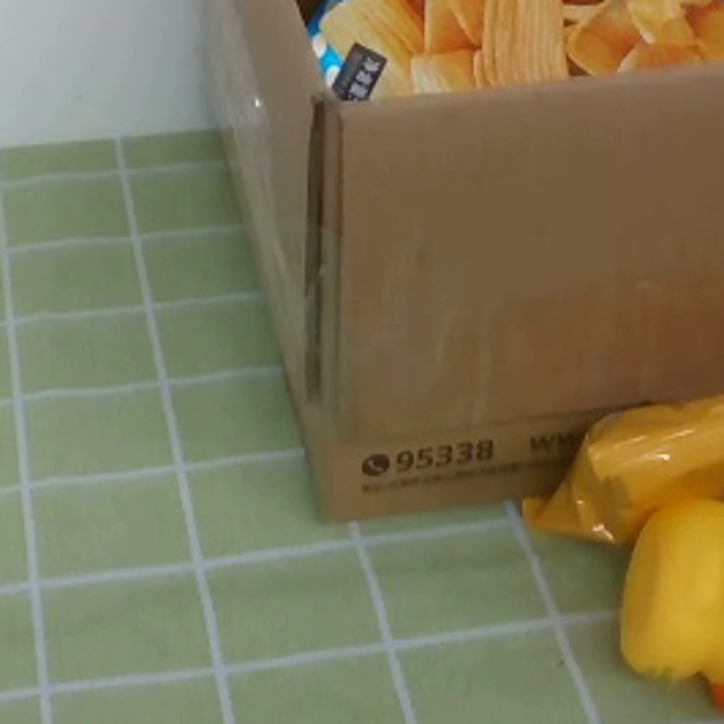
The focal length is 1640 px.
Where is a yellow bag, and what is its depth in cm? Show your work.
Location: (719, 447)
Opposite edges: (674, 406), (710, 497)
Apparent span = sqrt((710 - 674)^2 + (497 - 406)^2) = 98 px
True span: about 2.8 cm
Depth = focal length * true span / apparent span = 1640 * 2.8 / 98 = 46.9 cm
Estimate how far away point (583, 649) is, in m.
0.464
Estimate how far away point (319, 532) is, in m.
0.498
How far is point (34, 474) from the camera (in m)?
0.518
